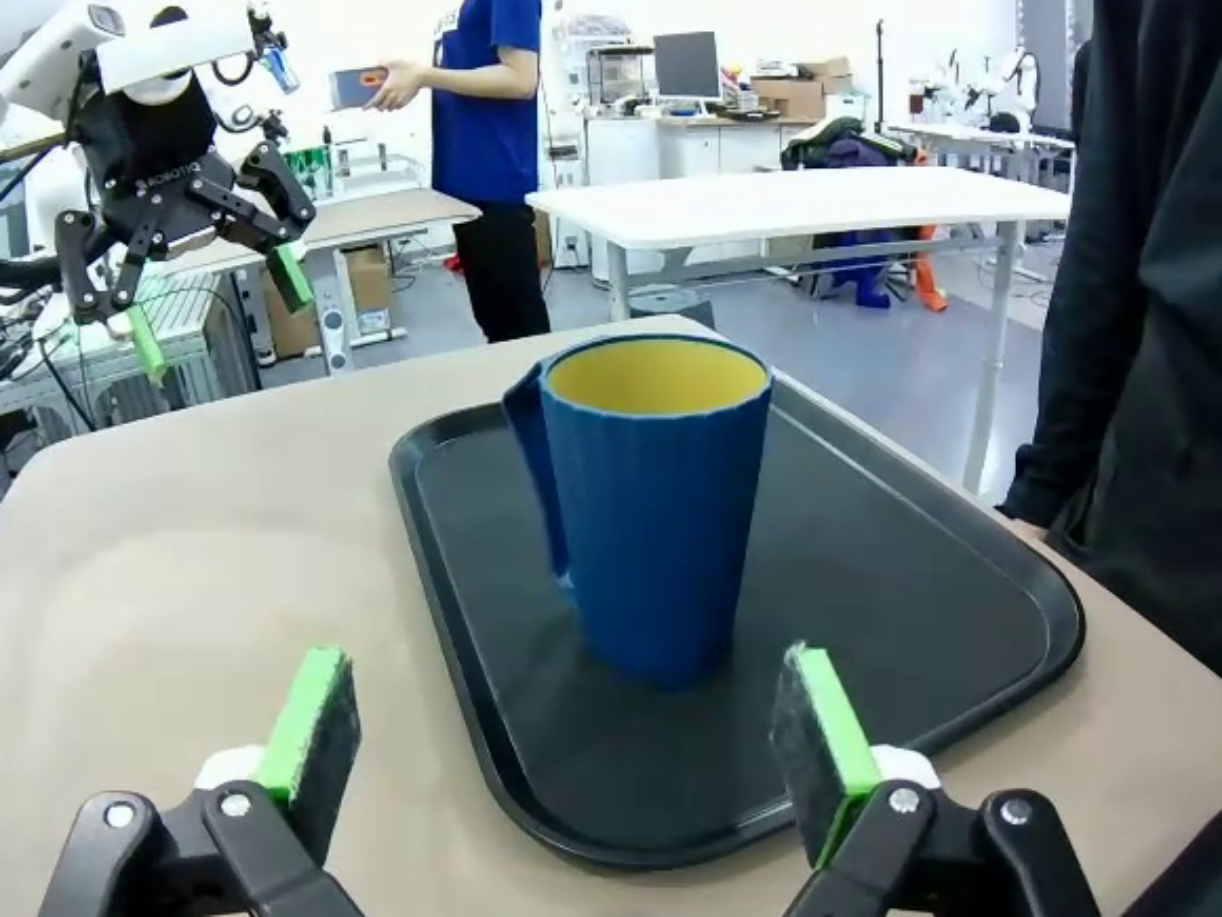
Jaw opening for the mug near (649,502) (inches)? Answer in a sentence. From the image, the width of the mug near (649,502) is estimated at 2.8 inches.
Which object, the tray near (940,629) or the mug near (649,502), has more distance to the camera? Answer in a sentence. Seen from the camera, of the tray near (940,629) and the mug near (649,502) the further one is the tray.
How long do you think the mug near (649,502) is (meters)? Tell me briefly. Along its longest axis, the mug near (649,502) measures 0.133 meters.
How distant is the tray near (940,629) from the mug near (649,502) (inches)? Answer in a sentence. distance from the mug near (649,502) to the tray near (940,629) is roughly 6.0 inches
